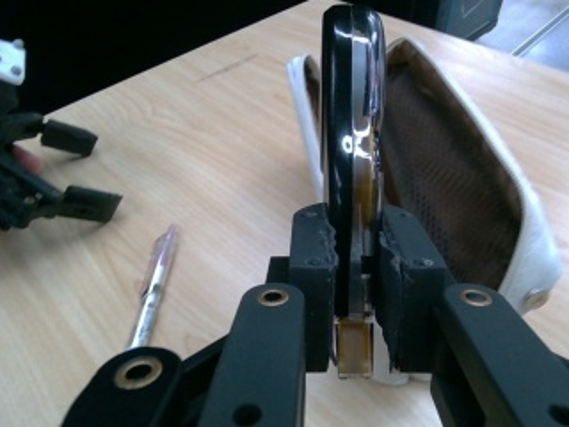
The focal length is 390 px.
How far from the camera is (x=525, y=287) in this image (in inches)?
5.90

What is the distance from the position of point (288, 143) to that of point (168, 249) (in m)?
0.15

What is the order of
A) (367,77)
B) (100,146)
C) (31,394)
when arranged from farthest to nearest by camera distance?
1. (100,146)
2. (31,394)
3. (367,77)

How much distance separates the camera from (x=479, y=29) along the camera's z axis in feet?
5.36

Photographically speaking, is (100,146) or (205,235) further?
(100,146)

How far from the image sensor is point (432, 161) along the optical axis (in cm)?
22.1

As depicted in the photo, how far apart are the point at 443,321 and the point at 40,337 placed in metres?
0.27

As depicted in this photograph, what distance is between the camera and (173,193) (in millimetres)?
333

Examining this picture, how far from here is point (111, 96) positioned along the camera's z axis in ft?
1.47

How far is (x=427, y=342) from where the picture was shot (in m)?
0.07

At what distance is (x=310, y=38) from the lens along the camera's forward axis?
19.90 inches

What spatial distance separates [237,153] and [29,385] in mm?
223

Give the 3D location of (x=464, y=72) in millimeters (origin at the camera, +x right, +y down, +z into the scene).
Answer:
(205, -161, 420)

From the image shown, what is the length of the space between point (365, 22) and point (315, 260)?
56 millimetres

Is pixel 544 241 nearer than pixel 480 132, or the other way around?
pixel 544 241

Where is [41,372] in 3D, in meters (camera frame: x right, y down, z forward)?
(-0.143, 0.094, 0.242)

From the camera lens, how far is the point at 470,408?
0.06 meters

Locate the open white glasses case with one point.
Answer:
(493,178)
